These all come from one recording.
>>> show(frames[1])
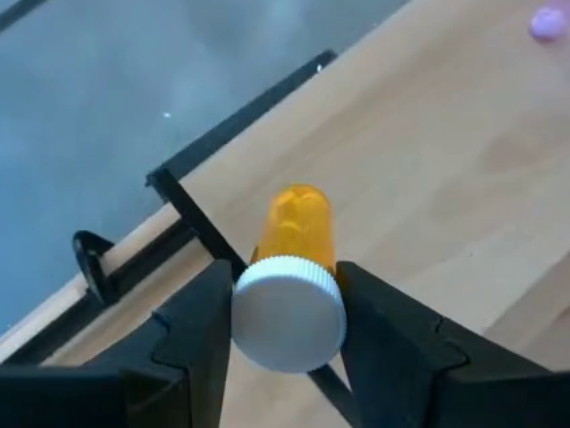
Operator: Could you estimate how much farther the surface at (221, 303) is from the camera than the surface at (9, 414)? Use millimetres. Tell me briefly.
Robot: That's about 47 mm.
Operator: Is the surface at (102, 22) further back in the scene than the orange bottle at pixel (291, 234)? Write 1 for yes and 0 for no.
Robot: 1
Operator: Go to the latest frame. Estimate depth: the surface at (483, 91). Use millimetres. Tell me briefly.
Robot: Depth: 307 mm.
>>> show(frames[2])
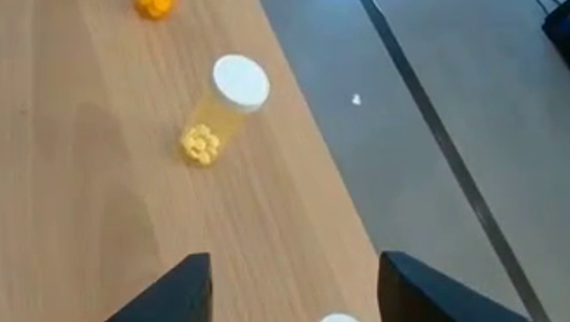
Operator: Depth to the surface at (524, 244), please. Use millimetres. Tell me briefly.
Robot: Somewhere near 1853 mm.
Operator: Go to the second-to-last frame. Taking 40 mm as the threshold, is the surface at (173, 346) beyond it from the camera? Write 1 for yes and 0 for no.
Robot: 1
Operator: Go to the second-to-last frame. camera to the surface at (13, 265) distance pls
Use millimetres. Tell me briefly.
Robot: It's roughly 1246 mm from the lens.
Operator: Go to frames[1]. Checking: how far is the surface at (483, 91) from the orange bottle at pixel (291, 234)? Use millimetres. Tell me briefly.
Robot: About 247 mm apart.
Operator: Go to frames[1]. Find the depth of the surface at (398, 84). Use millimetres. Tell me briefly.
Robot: Depth: 311 mm.
